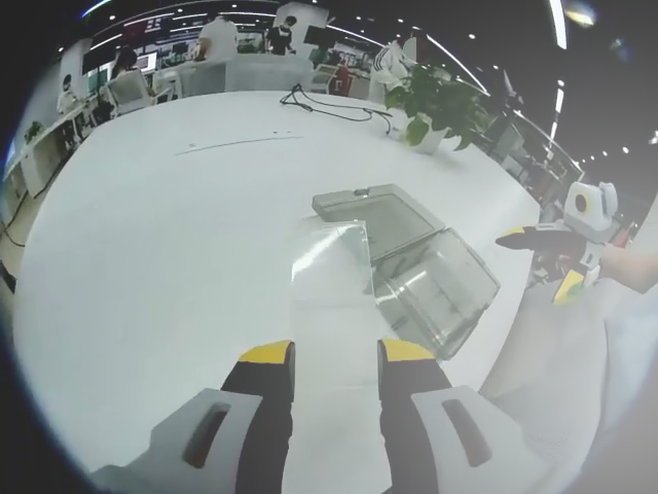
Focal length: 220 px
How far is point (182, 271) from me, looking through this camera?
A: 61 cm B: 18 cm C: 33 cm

B: 18 cm

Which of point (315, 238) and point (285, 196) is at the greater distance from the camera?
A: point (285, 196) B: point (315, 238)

A: point (285, 196)

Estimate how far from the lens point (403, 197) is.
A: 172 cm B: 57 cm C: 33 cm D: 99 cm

C: 33 cm

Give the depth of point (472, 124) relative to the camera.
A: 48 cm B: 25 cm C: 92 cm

A: 48 cm

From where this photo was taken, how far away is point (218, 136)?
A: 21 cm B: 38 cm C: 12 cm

B: 38 cm

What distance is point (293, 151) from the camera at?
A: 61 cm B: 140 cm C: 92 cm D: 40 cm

D: 40 cm

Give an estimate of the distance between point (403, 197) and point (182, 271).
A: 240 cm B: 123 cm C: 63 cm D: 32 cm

D: 32 cm

